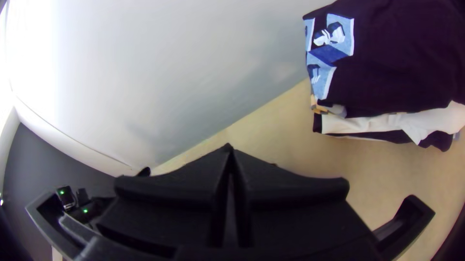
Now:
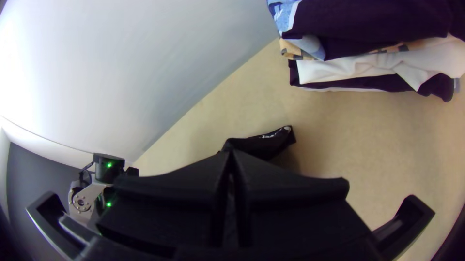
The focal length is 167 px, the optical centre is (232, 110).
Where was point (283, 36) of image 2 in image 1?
[318, 102]
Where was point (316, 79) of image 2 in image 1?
[336, 131]
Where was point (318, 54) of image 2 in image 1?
[341, 115]
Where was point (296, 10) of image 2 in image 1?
[331, 80]
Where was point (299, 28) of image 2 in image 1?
[332, 100]
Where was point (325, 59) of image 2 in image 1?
[345, 117]
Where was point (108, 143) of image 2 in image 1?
[122, 149]
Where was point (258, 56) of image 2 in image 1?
[284, 96]
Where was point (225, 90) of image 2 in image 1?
[250, 123]
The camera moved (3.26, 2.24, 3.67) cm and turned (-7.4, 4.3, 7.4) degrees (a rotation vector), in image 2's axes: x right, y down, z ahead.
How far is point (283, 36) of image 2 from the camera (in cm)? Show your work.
Match in image 1: (318, 102)
Lens distortion: too large to triangulate
Depth by eye ≈ 12.5 cm
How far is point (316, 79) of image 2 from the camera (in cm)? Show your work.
Match in image 1: (336, 131)
Lens distortion: too large to triangulate
Depth by eye ≈ 18.4 cm
